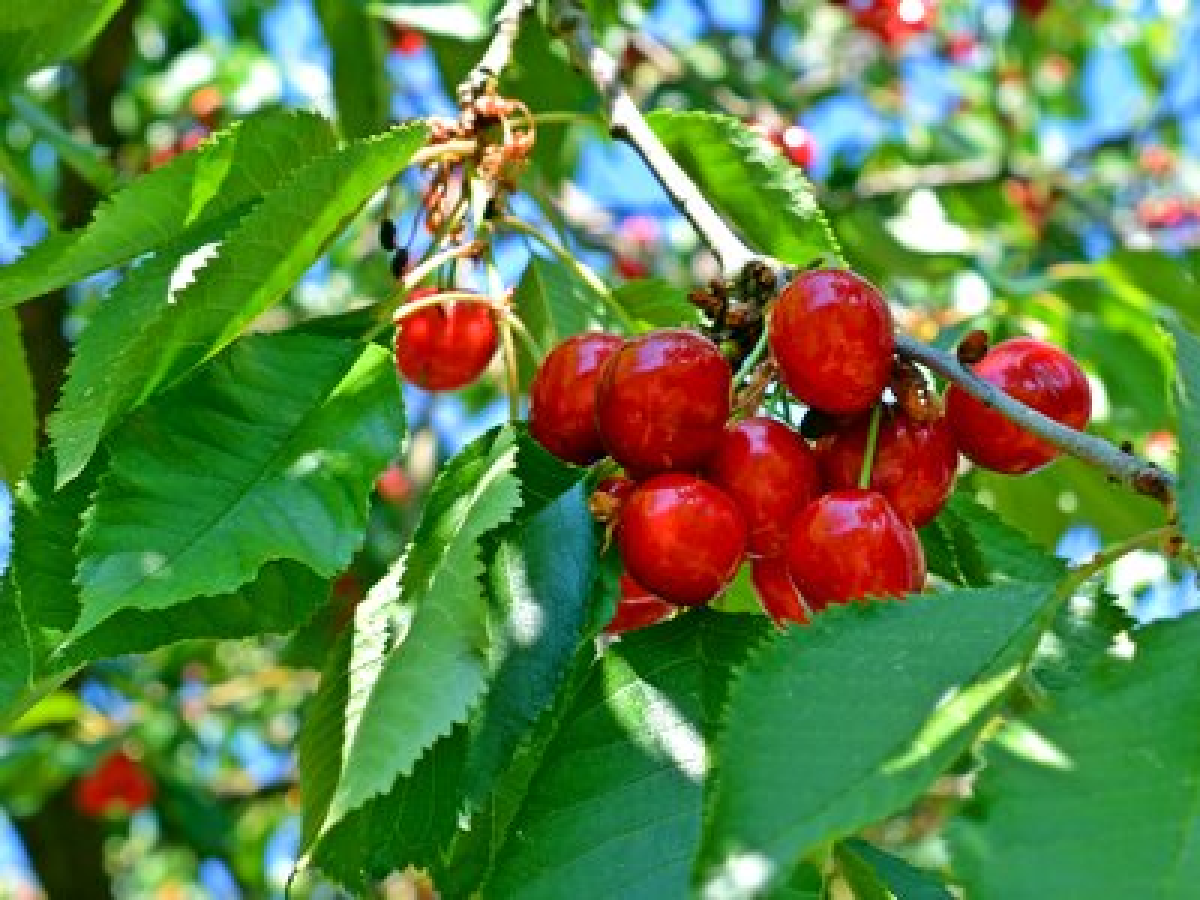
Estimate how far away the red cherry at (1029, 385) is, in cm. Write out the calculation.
Endpoints: (968, 458), (1071, 355)
Real size ~ 2.7 cm
Size in pixels = sqrt((1071 - 968)**2 + (458 - 355)**2) = 146 px
Focal length ~ 2090 px
Distance from the camera = focal length * real size / size in pixels = 2090 * 2.7 / 146 = 38.7 cm
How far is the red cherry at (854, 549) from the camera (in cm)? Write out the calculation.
Endpoints: (784, 550), (923, 550)
Real size ~ 2.3 cm
Size in pixels = 923 - 784 = 139 px
Distance from the camera = focal length * real size / size in pixels = 2090 * 2.3 / 139 = 34.6 cm
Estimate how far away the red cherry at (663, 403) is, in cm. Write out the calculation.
Endpoints: (663, 329), (663, 473)
Real size ~ 2.5 cm
Size in pixels = 473 - 329 = 144 px
Distance from the camera = focal length * real size / size in pixels = 2090 * 2.5 / 144 = 36.3 cm
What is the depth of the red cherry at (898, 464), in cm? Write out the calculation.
Endpoints: (820, 439), (950, 493)
Real size ~ 2.6 cm
Size in pixels = sqrt((950 - 820)**2 + (493 - 439)**2) = 141 px
Distance from the camera = focal length * real size / size in pixels = 2090 * 2.6 / 141 = 38.5 cm
